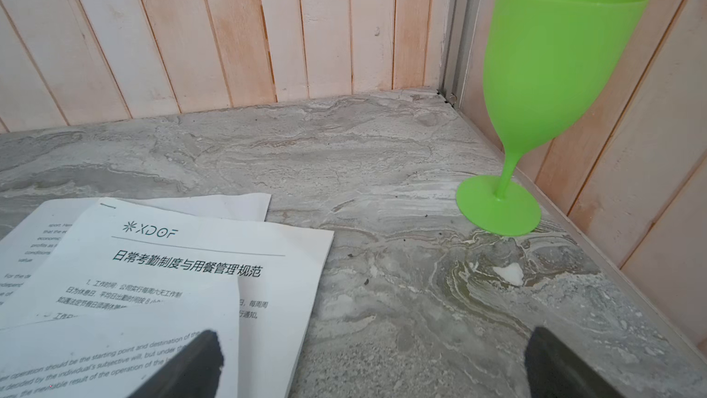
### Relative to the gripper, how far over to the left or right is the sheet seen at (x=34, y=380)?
Left 18.9 centimeters

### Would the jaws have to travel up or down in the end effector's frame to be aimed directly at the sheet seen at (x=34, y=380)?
Down

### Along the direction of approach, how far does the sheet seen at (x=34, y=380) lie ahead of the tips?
Approximately 4.7 centimeters

